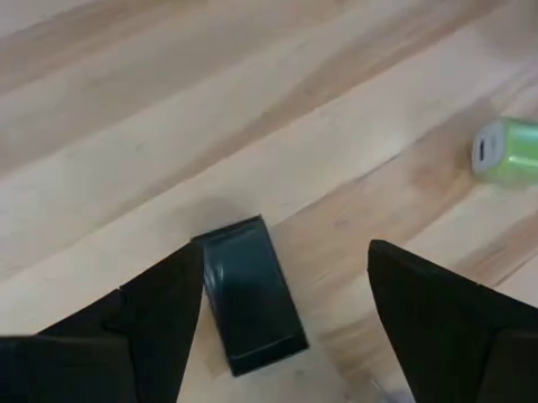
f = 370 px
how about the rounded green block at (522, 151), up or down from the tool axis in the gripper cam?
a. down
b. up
b
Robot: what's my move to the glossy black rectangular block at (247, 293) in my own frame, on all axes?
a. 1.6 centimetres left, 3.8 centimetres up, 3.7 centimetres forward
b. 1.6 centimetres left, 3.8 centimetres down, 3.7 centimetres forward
b
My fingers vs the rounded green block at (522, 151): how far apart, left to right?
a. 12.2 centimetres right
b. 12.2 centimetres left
a
